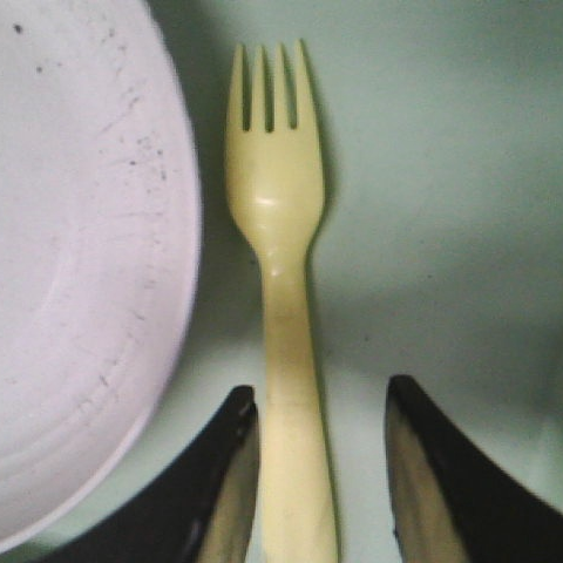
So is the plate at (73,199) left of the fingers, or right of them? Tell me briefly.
Left for the plate at (73,199).

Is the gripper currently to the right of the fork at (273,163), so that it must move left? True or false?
True.

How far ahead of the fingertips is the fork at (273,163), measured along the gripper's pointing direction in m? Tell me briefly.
Approximately 0.054 metres.

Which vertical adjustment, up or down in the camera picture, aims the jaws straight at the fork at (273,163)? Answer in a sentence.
That's a move up.

